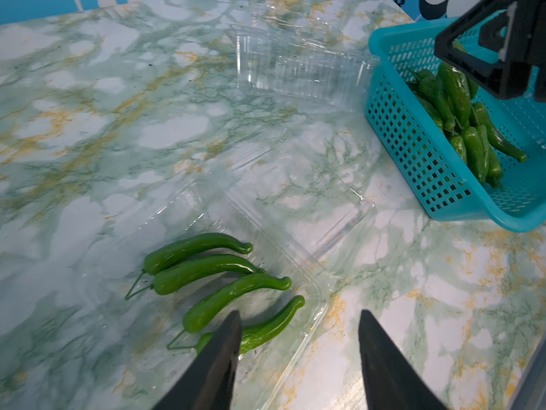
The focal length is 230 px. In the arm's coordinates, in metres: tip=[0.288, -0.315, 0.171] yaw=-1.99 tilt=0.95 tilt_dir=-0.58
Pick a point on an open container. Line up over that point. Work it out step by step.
Open container: pixel (296, 262)
Going straight down, the gripper lands at: (263, 317)
Offset right in the image ≈ 0.034 m
Offset up in the image ≈ 0.052 m
Image right, in the arm's axes = (cos(yaw), sin(yaw)) = (cos(-1.99), sin(-1.99)) = (-0.407, -0.913)
Image up, in the arm's axes = (-sin(yaw), cos(yaw)) = (0.913, -0.407)
Move = offset right × image right + offset up × image up = 0.034 × (-0.407, -0.913) + 0.052 × (0.913, -0.407) = (0.034, -0.052) m
Goal = tip + move = (0.288, -0.315) + (0.034, -0.052) = (0.322, -0.367) m
Length of the move = √(0.034² + (-0.052)²) = 0.062 m
Already lined up (within 0.02 m)? 0.062 ≥ 0.02, so no
